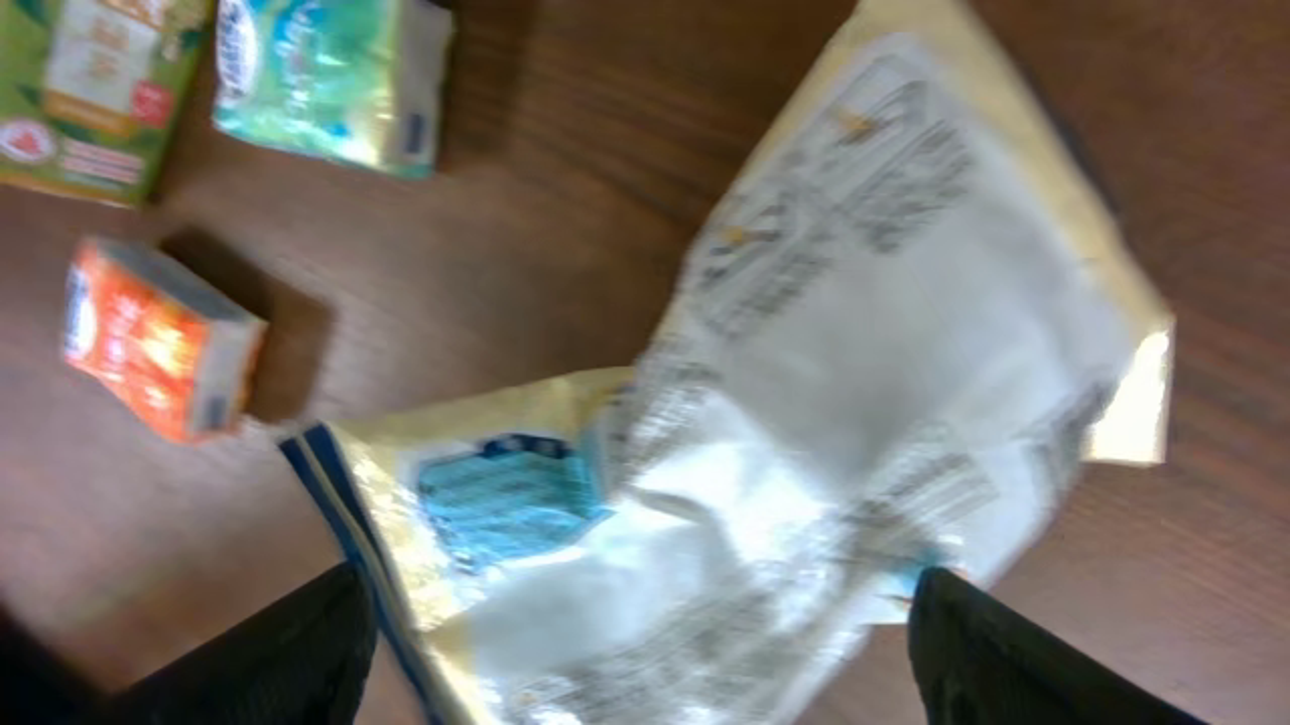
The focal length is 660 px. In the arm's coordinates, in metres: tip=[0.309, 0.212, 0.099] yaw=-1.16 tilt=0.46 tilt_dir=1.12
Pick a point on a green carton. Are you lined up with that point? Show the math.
Green carton: pixel (95, 53)
Where the gripper would land: (752, 447)
Gap right in the image ≈ -0.225 m
Gap up in the image ≈ 0.131 m
Image right, in the arm's axes = (cos(yaw), sin(yaw)) = (cos(-1.16), sin(-1.16)) = (0.399, -0.917)
Image up, in the arm's axes = (-sin(yaw), cos(yaw)) = (0.917, 0.399)
Move = gap right × image right + gap up × image up = -0.225 × (0.399, -0.917) + 0.131 × (0.917, 0.399) = (0.030, 0.259) m
New position = tip + move = (0.309, 0.212) + (0.030, 0.259) = (0.339, 0.471) m
Distance to move = √(0.030² + 0.259²) = 0.261 m
Lined up (within 0.02 m)? 0.261 ≥ 0.02, so no
